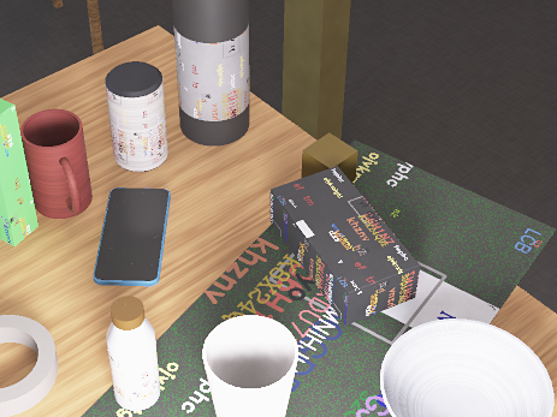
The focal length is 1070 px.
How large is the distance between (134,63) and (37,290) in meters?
0.287

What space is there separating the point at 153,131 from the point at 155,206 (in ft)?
0.289

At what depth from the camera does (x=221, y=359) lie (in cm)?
99.0

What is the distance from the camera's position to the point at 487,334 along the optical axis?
106.1cm

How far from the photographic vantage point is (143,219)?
47.85 inches

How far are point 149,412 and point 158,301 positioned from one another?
5.61 inches

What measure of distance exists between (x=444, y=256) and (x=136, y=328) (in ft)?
1.267

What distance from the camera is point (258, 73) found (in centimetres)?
287.5

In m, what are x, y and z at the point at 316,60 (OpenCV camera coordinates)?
(0.086, -0.332, 2.395)

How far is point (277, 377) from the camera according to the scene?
100.7 centimetres

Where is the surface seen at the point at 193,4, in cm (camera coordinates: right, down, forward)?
(-9.5, -22.7, 117.9)

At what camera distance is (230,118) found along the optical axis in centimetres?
129.6

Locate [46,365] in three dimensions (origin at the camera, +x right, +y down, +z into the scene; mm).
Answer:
(-227, 154, 1046)

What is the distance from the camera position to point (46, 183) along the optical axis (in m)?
1.187

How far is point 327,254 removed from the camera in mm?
1119

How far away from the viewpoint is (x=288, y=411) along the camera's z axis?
3.413 feet

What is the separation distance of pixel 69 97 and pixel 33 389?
480 millimetres
